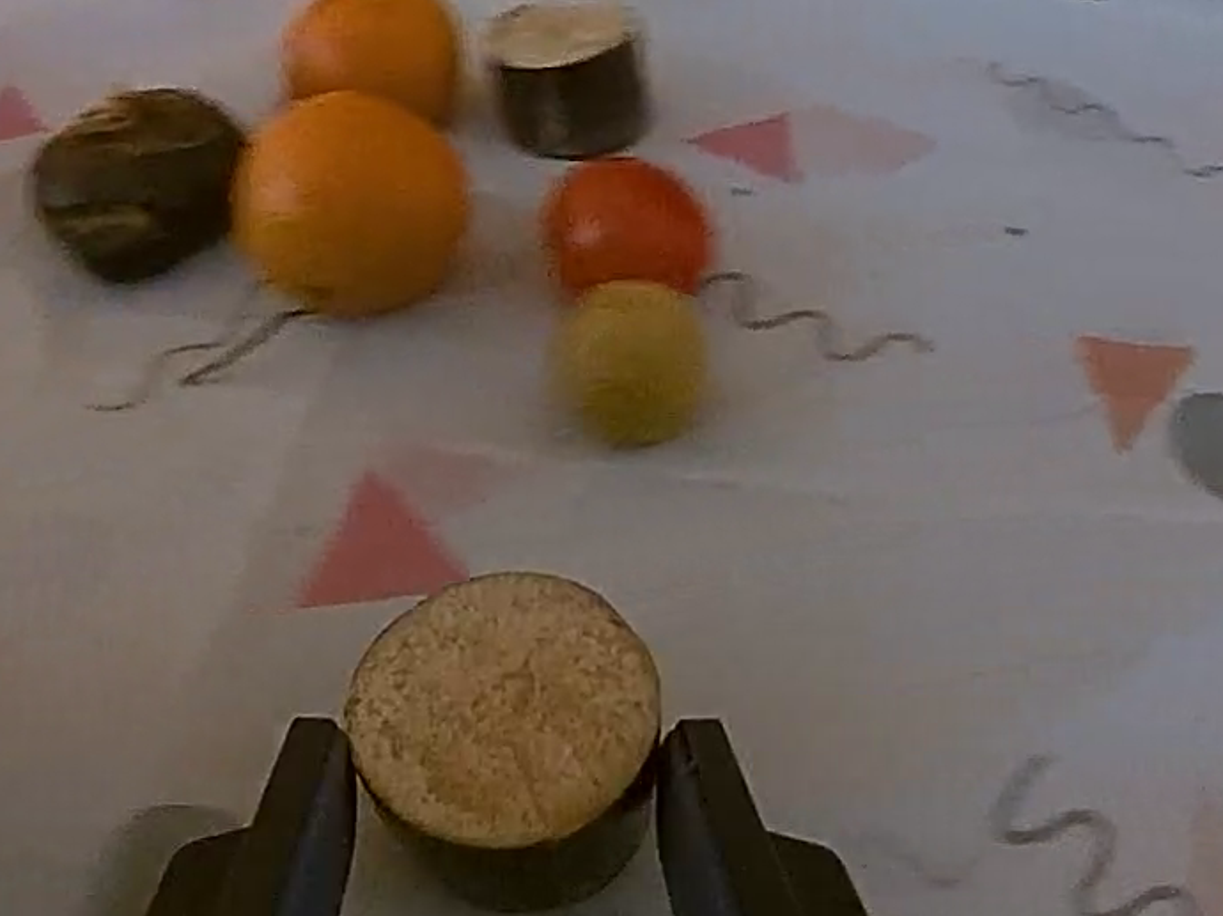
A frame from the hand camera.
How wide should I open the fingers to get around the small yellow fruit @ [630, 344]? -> 2.3 cm.
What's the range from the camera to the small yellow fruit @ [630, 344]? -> 16.0 cm.
